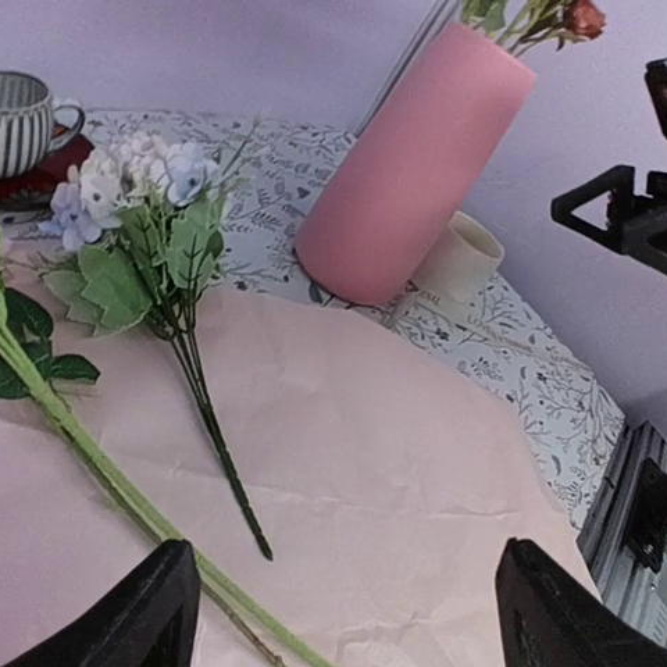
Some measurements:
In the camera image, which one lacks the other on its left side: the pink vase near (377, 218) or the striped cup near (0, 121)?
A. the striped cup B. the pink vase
A
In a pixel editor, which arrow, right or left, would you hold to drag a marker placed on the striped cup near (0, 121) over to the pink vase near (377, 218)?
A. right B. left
A
